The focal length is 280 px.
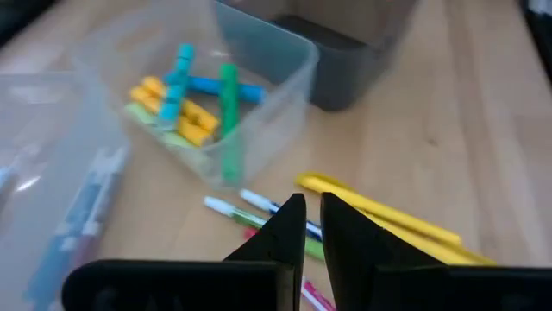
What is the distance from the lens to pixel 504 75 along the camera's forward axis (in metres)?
0.33

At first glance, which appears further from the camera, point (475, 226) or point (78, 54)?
point (78, 54)

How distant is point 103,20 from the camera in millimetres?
442

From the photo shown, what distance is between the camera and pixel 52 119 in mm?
307

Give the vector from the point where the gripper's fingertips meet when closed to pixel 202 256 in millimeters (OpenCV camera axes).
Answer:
(-71, 59, 113)

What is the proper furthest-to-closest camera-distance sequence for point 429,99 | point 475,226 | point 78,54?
point 429,99 > point 78,54 > point 475,226

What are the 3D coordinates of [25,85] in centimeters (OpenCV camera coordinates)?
(-22.9, -6.5, 25.0)

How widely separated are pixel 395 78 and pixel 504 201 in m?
0.17

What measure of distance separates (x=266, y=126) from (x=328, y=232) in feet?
0.48

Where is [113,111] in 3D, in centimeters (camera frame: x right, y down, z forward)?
(-18.9, -5.3, 31.7)

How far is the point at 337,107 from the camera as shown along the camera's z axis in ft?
0.94

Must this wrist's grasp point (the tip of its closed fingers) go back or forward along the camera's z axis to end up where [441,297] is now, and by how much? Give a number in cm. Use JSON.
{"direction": "back", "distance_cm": 7.4}

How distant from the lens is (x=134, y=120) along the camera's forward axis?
0.994 feet

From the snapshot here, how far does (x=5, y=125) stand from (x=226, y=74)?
0.807 ft

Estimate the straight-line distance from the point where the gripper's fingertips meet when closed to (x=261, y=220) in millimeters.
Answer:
128

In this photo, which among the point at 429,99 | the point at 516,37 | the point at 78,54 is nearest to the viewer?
the point at 78,54

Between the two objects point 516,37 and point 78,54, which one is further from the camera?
point 516,37

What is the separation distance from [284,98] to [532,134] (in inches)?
10.11

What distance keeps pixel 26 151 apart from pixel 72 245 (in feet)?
0.49

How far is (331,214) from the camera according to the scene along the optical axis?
87 mm

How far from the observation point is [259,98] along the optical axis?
29.1 cm

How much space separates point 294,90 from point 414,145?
139 mm

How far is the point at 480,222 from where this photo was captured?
0.23 metres

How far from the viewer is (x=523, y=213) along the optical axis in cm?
23.2

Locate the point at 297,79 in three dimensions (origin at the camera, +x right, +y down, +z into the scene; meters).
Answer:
(0.015, -0.060, 0.215)

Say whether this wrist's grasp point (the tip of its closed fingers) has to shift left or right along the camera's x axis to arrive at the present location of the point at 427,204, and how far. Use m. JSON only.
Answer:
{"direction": "right", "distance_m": 0.118}

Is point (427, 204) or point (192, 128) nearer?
point (427, 204)
